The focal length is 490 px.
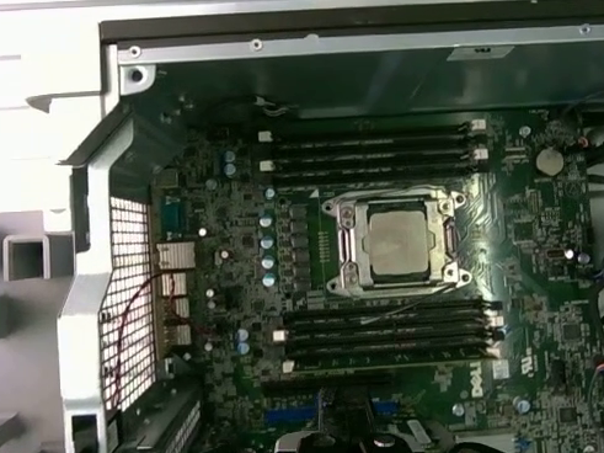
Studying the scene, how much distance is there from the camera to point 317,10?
197mm

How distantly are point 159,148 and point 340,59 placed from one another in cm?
10.8

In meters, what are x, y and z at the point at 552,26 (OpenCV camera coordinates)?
(0.105, -0.083, 0.198)

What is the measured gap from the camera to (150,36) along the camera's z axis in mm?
197

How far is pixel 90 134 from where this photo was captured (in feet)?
0.661

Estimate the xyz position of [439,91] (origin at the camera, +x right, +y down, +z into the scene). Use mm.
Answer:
(86, -84, 302)

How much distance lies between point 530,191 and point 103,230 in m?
0.286

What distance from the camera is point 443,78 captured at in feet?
0.898

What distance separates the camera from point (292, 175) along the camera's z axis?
0.345m

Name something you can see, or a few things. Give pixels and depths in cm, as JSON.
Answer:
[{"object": "green motherboard", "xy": [525, 323], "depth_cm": 34.4}, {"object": "metal-framed socket", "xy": [349, 250], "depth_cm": 34.0}]

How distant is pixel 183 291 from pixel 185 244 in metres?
0.030

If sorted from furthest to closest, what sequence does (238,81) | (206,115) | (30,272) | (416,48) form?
(30,272), (206,115), (238,81), (416,48)

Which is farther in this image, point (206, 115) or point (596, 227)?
point (596, 227)

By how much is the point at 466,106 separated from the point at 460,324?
0.153 metres

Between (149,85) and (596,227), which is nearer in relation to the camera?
(149,85)

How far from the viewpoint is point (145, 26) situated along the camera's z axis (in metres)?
0.197

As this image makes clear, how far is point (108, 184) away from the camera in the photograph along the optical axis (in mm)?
213

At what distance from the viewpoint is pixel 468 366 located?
343 mm
